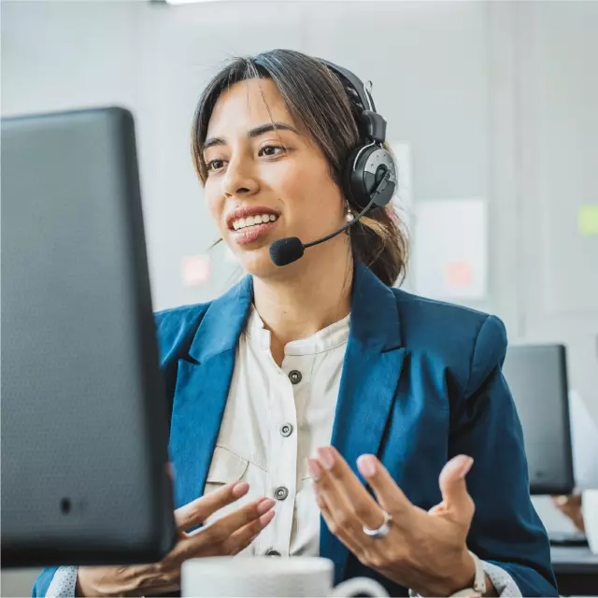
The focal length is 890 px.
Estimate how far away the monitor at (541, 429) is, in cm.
196.5
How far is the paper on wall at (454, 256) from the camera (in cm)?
334.8
